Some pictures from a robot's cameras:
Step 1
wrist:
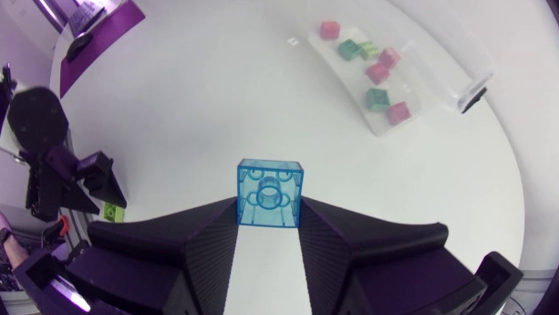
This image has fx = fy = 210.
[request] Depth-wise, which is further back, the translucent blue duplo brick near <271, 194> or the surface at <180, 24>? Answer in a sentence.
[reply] The surface at <180, 24> is more distant.
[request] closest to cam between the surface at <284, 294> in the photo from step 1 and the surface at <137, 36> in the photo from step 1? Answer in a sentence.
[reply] That would be the surface at <284, 294> in the photo from step 1.
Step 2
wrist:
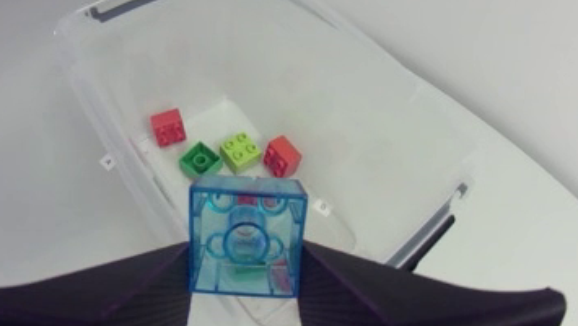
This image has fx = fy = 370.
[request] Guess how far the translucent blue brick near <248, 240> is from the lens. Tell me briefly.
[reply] Roughly 3.9 inches.
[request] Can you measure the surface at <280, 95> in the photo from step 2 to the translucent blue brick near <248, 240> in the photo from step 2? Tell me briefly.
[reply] 10.2 inches
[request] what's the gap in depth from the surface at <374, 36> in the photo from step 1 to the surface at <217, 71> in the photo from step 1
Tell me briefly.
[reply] Around 5.5 inches deeper.
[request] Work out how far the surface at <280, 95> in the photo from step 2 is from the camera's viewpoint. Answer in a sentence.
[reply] Its depth is about 13.6 inches.
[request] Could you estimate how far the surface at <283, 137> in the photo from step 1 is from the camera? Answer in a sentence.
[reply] It's roughly 11.6 inches from the lens.
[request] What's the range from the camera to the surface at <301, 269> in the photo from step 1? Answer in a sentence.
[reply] That's 9.8 inches.
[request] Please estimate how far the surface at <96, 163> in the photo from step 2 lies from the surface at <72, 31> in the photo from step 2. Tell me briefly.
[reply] Close to 6.7 inches.
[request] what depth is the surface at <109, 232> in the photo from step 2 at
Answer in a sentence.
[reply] I'd say 12.9 inches.
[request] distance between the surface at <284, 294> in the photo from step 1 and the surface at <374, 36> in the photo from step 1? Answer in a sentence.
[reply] It's about 13.3 inches.
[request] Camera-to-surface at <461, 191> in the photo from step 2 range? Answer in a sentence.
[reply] The surface at <461, 191> in the photo from step 2 sits about 8.1 inches away.
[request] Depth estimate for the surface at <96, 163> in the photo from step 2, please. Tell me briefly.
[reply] 14.3 inches from the camera.
